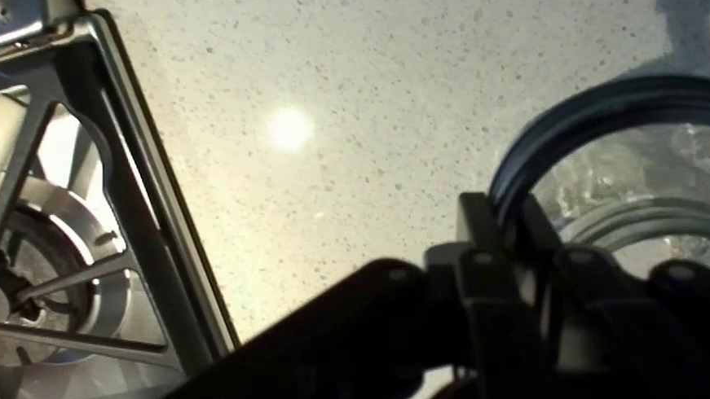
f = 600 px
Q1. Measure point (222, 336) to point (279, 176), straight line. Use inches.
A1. Approximately 4.7 in.

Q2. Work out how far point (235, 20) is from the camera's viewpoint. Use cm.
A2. It's roughly 34.6 cm from the lens.

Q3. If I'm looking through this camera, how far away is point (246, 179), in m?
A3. Maybe 0.378 m.

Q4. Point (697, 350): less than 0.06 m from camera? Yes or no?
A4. no

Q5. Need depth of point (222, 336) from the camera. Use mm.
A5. It's roughly 409 mm from the lens.

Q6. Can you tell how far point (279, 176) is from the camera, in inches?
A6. About 14.7 in from the camera.

